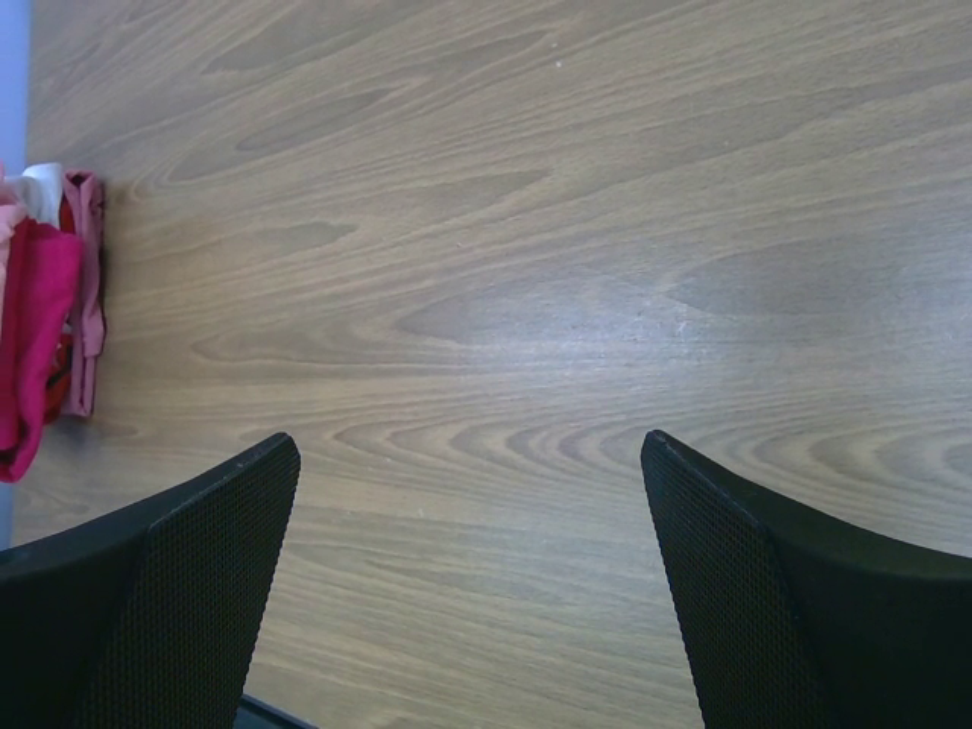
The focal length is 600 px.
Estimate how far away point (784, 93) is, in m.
0.237
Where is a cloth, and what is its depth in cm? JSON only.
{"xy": [82, 189], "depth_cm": 53.9}
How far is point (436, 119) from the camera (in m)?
0.337
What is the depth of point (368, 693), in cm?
34.9
